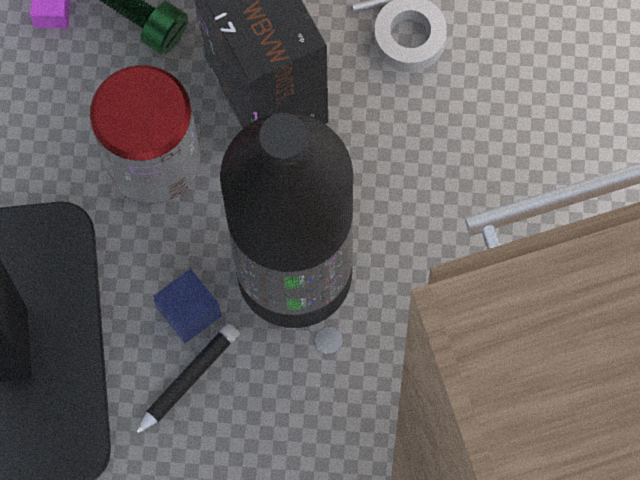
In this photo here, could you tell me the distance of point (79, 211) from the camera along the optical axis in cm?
164.5

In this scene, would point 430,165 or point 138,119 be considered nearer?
point 138,119

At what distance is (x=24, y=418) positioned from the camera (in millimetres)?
1599

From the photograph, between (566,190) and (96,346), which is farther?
(96,346)

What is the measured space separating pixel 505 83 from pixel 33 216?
38.0 centimetres

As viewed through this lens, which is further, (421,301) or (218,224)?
(218,224)

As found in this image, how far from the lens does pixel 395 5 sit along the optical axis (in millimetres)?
1681

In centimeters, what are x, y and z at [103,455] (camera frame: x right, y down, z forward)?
(-16.0, 15.9, 159.0)

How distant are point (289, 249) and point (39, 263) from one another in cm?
28.3

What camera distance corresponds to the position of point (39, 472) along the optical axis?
62.48 inches

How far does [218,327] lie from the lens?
1.628 m

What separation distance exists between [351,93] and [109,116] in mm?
216

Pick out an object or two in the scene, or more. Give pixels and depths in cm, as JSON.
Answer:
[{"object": "box", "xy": [265, 57], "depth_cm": 151.6}, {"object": "bottle", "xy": [290, 218], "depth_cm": 139.1}]

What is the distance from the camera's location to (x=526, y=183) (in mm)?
1658

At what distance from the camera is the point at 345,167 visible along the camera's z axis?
1.408 metres

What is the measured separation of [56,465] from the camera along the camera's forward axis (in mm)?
1588

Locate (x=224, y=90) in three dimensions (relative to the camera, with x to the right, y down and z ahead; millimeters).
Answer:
(-74, -116, 1669)

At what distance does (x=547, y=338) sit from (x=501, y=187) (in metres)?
0.577
